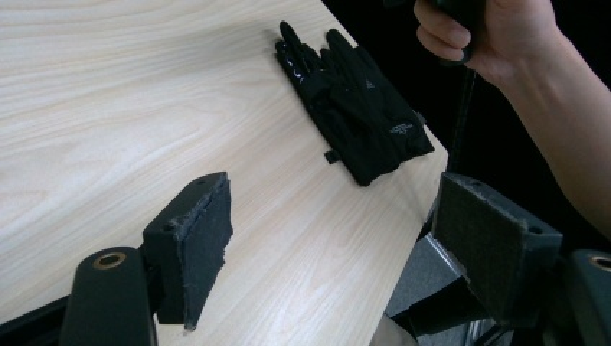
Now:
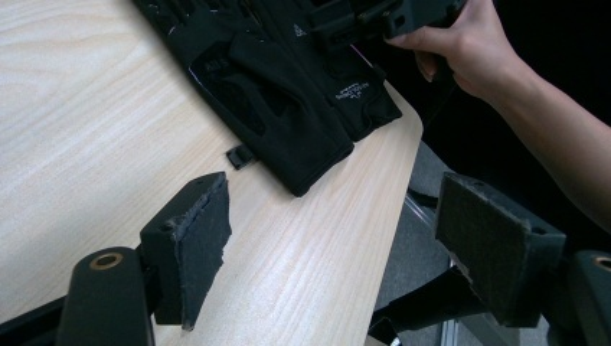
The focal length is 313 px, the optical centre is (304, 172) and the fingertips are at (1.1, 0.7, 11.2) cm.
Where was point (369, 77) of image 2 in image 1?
[413, 120]
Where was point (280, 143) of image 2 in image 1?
[356, 152]
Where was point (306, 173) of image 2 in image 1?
[369, 174]
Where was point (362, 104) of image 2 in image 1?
[407, 138]
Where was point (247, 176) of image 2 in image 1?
[335, 169]
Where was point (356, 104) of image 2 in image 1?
[403, 138]
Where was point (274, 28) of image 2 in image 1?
[354, 83]
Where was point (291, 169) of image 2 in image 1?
[361, 169]
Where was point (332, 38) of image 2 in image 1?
[389, 91]
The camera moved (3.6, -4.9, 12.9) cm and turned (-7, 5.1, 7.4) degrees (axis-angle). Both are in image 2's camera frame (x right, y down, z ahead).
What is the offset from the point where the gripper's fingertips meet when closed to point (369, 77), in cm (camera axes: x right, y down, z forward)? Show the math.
Match in image 1: (413, 120)
Lens distortion: small
Without the rotation = (413, 120) rotated by (7, -5.1, -7.4) degrees = (375, 70)
Disparity in y = 70 − 77 = -7 px, too small to triangulate
Depth ≈ 30.6 cm
Right of the camera = (x − centre x) × depth / focal length = (369 − 304) × 30.6 / 313 = 6.4 cm
Down from the camera = (y − centre y) × depth / focal length = (77 − 172) × 30.6 / 313 = -9.3 cm
Offset = (right, down, depth) − fingertips = (6.4, -9.3, 30.6) − (1.1, 0.7, 11.2) = (5.3, -10.0, 19.4) cm
Between the fingers? no
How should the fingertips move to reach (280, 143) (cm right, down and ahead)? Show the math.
Match in image 1: (356, 152)
Lens distortion: small
Without the rotation = (356, 152) rotated by (7, -5.1, -7.4) degrees = (323, 109)
Disparity in x = 323 − 280 = 43 px
Pixels from centre = 323 − 304 = 19 px
Depth = (focal length × move right − pixels from centre × move ahead) / disparity = (313 × 3.6 − 19 × 12.9) / 43 = (1126.8 − 245.1) / 43 = 881.7 / 43 = 20.5 cm
Right of the camera = (x − centre x) × depth / focal length = (280 − 304) × 20.5 / 313 = -1.6 cm
Down from the camera = (y − centre y) × depth / focal length = (143 − 172) × 20.5 / 313 = -1.9 cm
Offset = (right, down, depth) − fingertips = (-1.6, -1.9, 20.5) − (1.1, 0.7, 11.2) = (-2.7, -2.6, 9.3) cm
Between the fingers? no
